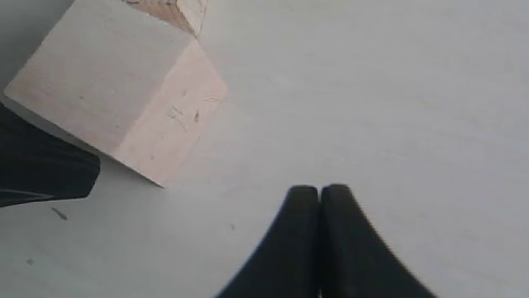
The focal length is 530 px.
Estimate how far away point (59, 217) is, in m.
0.351
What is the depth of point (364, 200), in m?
0.333
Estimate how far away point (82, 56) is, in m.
0.303
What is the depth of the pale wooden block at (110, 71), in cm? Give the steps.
Real size ~ 10.5 cm
Endpoints: (47, 35), (202, 125)
Apparent size = sqrt((202 - 47)**2 + (125 - 35)**2) = 179 px
Distance = focal length * real size / apparent size = 530 * 10.5 / 179 = 31.1 cm
